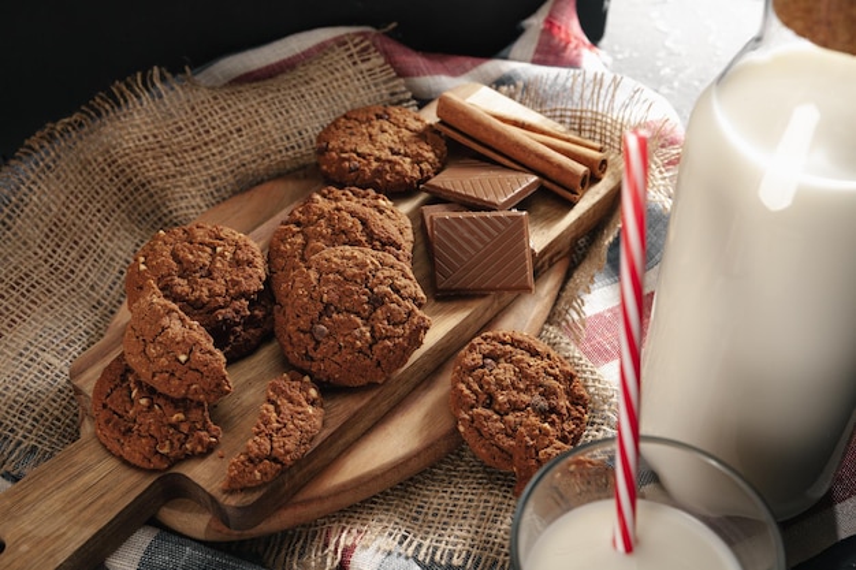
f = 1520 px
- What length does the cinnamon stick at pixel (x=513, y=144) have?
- 8.1 centimeters
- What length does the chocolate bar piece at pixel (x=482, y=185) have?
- 5.1 centimeters
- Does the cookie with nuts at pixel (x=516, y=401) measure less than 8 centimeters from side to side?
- yes
